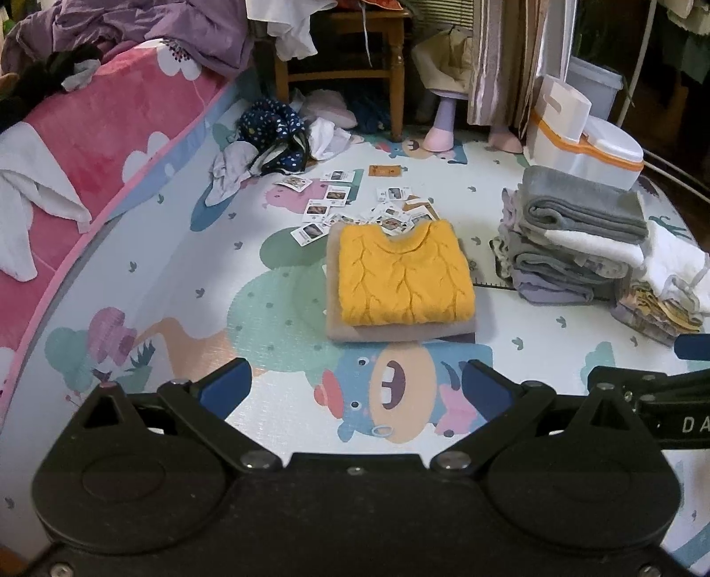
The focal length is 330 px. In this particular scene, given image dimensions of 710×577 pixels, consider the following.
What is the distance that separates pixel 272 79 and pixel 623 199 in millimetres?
1133

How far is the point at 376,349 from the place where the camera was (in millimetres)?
532

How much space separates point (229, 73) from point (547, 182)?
2.750 ft

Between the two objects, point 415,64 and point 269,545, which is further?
point 415,64

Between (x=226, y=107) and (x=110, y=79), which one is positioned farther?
(x=226, y=107)

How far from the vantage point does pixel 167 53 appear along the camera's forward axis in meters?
0.560

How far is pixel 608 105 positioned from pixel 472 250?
3.117 ft

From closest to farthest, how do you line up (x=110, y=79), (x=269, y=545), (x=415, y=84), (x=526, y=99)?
(x=269, y=545), (x=110, y=79), (x=526, y=99), (x=415, y=84)

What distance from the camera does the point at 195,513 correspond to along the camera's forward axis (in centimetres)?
4.1

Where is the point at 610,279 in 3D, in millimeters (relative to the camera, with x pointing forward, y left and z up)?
(507, -501, 9)

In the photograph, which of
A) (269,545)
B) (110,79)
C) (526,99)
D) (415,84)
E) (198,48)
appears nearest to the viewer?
(269,545)

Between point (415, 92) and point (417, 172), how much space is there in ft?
1.349

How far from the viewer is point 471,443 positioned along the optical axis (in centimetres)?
6.4

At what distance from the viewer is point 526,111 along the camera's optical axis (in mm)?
840

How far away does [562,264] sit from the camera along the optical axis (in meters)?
0.504

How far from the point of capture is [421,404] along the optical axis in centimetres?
46.6

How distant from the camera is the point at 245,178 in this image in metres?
0.862

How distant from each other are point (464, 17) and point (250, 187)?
99.4 centimetres

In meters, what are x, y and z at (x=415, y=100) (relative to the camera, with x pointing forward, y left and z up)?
(1.066, -0.216, 0.675)

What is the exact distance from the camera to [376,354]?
1.719 ft

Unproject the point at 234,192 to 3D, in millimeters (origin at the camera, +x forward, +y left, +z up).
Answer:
(831, 333, 249)

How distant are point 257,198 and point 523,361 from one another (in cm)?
72.2

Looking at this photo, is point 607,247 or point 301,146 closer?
point 607,247
